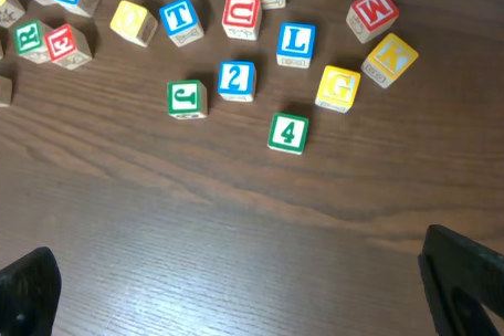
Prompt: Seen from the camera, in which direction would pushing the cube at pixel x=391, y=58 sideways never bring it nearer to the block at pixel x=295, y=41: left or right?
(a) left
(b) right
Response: b

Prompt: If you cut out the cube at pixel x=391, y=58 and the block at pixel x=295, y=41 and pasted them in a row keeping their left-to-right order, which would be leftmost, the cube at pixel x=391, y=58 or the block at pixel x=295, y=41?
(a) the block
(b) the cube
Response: a

